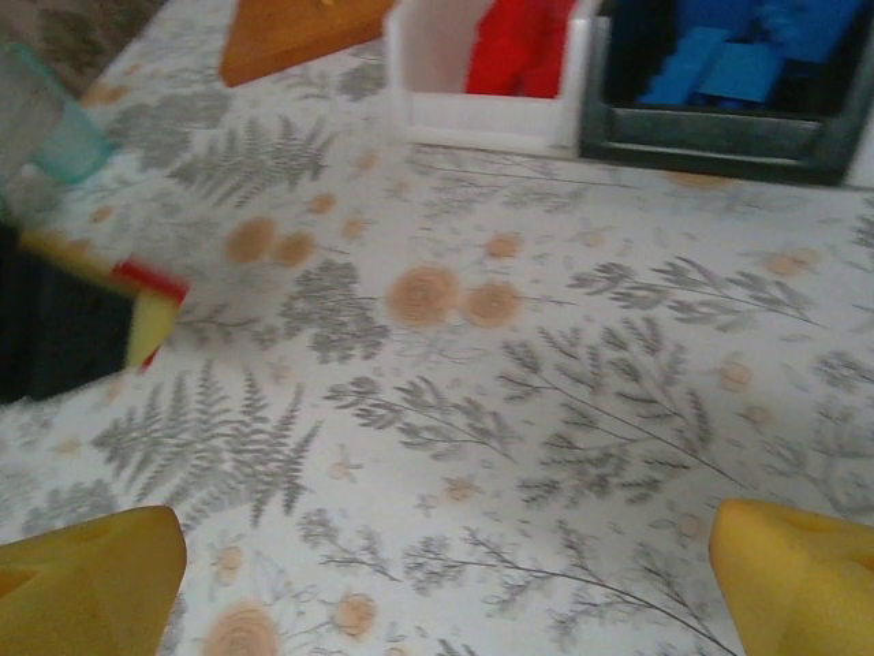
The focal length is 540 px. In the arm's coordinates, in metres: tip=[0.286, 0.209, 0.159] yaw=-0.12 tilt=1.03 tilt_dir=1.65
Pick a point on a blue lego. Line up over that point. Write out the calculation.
Blue lego: pixel (672, 88)
Spot straight below the gripper: (557, 602)
Gap right in the image ≈ 0.095 m
Gap up in the image ≈ 0.231 m
Image right, in the arm's axes = (cos(yaw), sin(yaw)) = (cos(-0.12), sin(-0.12)) = (0.993, -0.120)
Image up, in the arm's axes = (-sin(yaw), cos(yaw)) = (0.120, 0.993)
Move = gap right * image right + gap up * image up = 0.095 * (0.993, -0.120) + 0.231 * (0.120, 0.993) = (0.122, 0.218) m
New position = tip + move = (0.286, 0.209) + (0.122, 0.218) = (0.408, 0.427) m
Distance to move = sqrt(0.122^2 + 0.218^2) = 0.250 m
Lined up to begin with (within 0.02 m)? 0.250 >= 0.02, so no
